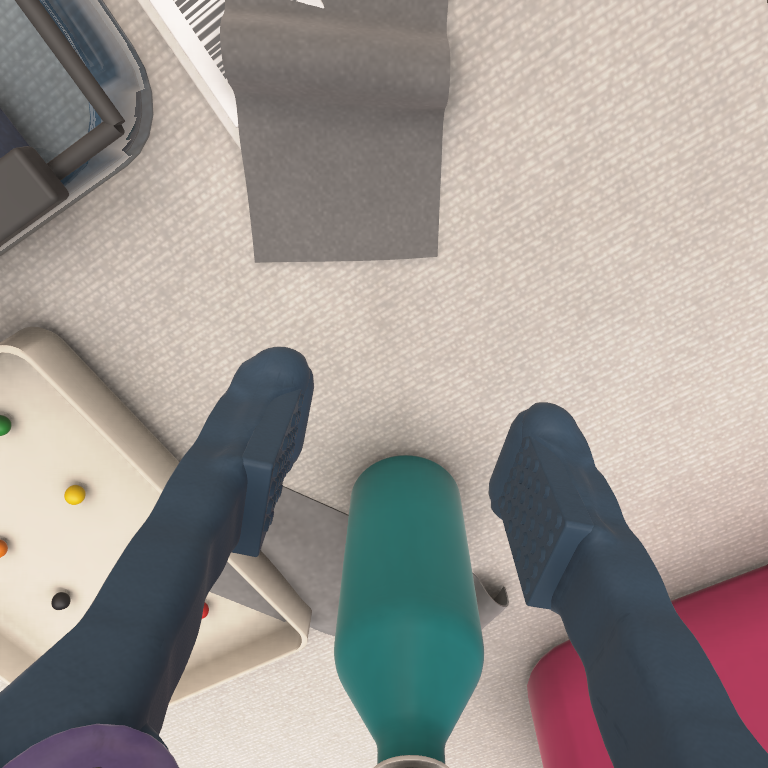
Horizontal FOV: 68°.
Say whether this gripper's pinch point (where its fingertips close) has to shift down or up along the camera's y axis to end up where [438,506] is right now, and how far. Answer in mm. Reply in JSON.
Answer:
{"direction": "down", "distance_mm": 44}

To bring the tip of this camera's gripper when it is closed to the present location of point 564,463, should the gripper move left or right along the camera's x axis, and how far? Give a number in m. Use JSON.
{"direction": "right", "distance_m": 0.032}

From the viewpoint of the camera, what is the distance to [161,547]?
0.077m

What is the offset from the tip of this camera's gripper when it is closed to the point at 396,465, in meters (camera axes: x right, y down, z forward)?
(0.001, 0.029, 0.146)

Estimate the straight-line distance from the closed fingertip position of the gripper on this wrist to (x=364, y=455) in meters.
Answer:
0.161

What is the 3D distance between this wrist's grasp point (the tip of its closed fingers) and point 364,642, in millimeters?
105

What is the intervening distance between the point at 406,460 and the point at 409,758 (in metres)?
0.135

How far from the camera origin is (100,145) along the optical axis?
179 millimetres

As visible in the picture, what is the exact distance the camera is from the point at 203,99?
219 millimetres

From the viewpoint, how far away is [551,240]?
9.49 inches

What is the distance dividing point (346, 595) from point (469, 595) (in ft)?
0.159

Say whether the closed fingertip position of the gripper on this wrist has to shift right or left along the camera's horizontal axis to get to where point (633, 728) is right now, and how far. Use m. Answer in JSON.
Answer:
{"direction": "right", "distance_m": 0.029}

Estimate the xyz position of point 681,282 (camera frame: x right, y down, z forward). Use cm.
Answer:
(13.0, -4.4, 24.8)

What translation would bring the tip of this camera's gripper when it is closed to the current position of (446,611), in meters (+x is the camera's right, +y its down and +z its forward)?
(0.018, 0.071, 0.071)

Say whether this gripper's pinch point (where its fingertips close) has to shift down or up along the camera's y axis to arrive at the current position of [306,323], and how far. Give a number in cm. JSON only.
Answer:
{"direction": "up", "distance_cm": 3.9}

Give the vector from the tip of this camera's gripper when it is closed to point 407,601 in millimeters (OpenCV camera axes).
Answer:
(3, 67, 70)

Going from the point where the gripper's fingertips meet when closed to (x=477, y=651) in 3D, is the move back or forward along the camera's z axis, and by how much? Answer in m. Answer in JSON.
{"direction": "forward", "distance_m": 0.072}

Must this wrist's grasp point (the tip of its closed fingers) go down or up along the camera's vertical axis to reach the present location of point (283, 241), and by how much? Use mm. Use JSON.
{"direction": "up", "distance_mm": 72}

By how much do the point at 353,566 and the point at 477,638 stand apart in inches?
2.23

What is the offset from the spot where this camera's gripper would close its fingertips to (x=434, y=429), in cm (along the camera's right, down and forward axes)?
(2.0, 1.1, 15.0)
